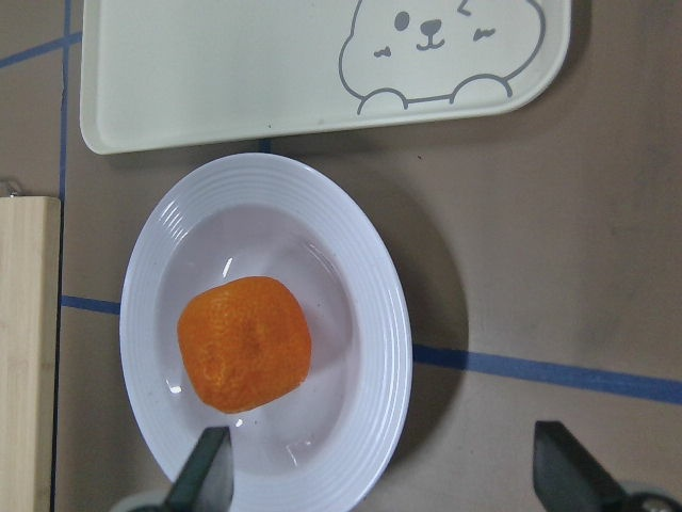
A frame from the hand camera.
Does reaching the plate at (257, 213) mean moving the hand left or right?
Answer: left
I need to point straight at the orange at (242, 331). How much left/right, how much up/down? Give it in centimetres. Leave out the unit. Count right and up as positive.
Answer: [-6.3, +1.2]
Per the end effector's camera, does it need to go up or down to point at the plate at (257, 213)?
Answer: up
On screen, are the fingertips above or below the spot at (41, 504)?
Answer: above
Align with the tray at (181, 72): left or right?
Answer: left
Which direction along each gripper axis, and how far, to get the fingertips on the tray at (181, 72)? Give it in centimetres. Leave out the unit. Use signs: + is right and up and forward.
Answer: [-13.2, +17.5, +22.1]
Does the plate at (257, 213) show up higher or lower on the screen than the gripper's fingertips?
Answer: higher
